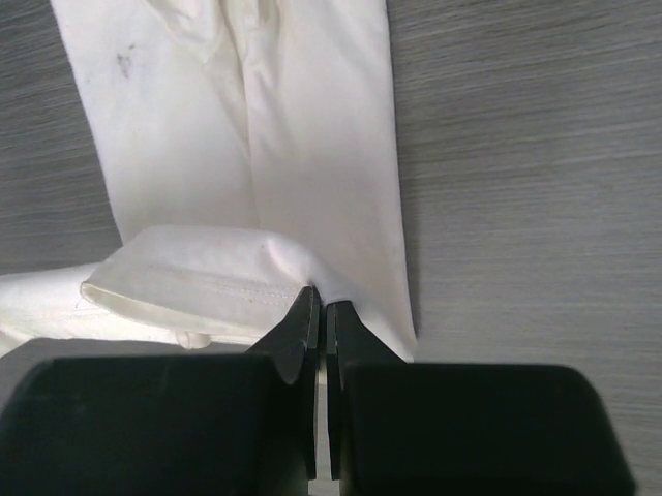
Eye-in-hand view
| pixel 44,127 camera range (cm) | 32 |
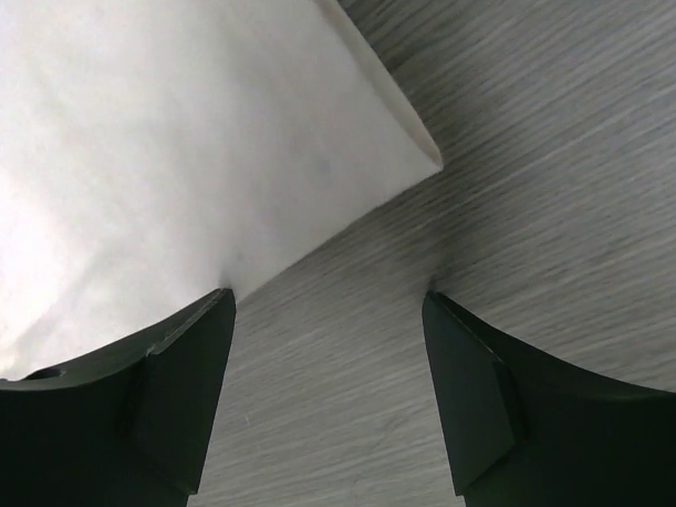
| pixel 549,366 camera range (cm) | 8 |
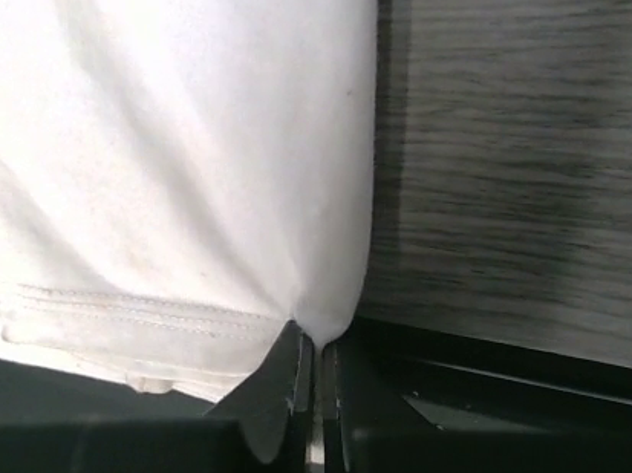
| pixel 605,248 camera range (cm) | 11 |
